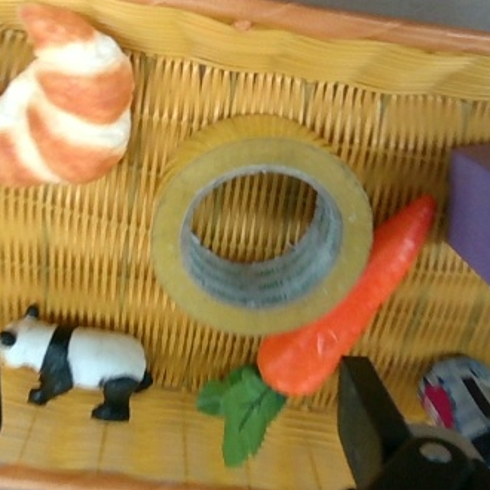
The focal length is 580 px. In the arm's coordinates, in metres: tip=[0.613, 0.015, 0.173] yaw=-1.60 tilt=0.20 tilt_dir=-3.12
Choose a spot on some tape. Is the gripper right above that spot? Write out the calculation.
Tape: at (281, 293)
Where the gripper would land: (181, 225)
Offset right in the picture: about 0.053 m
Offset up in the picture: about -0.045 m
Picture right, in the arm's axes = (cos(yaw), sin(yaw)) = (cos(-1.60), sin(-1.60)) = (-0.029, -1.000)
Picture up, in the arm's axes = (-sin(yaw), cos(yaw)) = (1.000, -0.029)
Move = offset right * picture right + offset up * picture up = 0.053 * (-0.029, -1.000) + (-0.045) * (1.000, -0.029) = (-0.047, -0.052) m
Target = tip + move = (0.613, 0.015) + (-0.047, -0.052) = (0.566, -0.037) m
Distance to move = sqrt((-0.047)^2 + (-0.052)^2) = 0.070 m
Lined up (within 0.02 m)? 0.070 >= 0.02, so no
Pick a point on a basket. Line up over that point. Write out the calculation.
Basket: at (394, 92)
Where the gripper would land: (181, 225)
Offset right in the picture: about 0.117 m
Offset up in the picture: about 0.057 m
Picture right, in the arm's axes = (cos(yaw), sin(yaw)) = (cos(-1.60), sin(-1.60)) = (-0.029, -1.000)
Picture up, in the arm's axes = (-sin(yaw), cos(yaw)) = (1.000, -0.029)
Move = offset right * picture right + offset up * picture up = 0.117 * (-0.029, -1.000) + 0.057 * (1.000, -0.029) = (0.054, -0.119) m
Target = tip + move = (0.613, 0.015) + (0.054, -0.119) = (0.667, -0.104) m
Distance to move = sqrt(0.054^2 + (-0.119)^2) = 0.131 m
Lined up before moving (within 0.02 m)? 0.131 >= 0.02, so no
